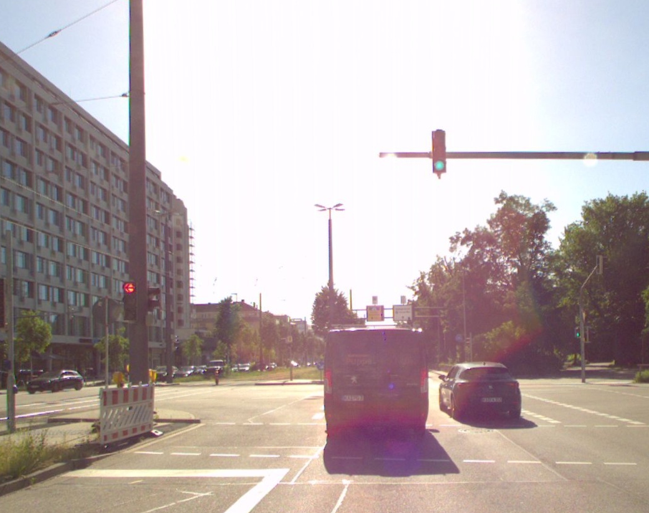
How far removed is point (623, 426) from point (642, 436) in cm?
161

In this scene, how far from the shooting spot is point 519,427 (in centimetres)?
1258

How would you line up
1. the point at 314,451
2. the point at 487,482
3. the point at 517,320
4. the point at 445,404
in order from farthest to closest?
1. the point at 517,320
2. the point at 445,404
3. the point at 314,451
4. the point at 487,482

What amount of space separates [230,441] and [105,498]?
182 inches

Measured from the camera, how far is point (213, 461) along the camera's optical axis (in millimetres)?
9277

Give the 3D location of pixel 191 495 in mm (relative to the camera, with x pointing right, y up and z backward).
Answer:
(-1524, -2746, -6885)

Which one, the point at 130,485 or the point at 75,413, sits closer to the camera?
the point at 130,485

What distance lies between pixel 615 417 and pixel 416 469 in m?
8.18

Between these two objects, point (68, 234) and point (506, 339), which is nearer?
point (506, 339)

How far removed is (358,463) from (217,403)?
1344 cm

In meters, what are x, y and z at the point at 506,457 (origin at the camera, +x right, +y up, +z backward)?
(2.92, -3.13, -9.03)

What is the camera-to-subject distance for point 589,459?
8.65m

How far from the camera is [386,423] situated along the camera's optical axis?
1096cm

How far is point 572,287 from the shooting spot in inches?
2469

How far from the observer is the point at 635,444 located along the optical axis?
9763 mm

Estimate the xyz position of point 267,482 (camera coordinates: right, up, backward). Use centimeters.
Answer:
(-71, -289, -759)

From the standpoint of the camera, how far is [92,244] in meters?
79.1

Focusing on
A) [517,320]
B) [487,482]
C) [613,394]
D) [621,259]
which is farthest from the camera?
[621,259]

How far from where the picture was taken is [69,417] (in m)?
16.2

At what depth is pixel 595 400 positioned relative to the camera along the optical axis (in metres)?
18.9

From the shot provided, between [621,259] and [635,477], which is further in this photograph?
[621,259]

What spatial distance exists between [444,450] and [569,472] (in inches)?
101

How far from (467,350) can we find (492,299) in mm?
6124
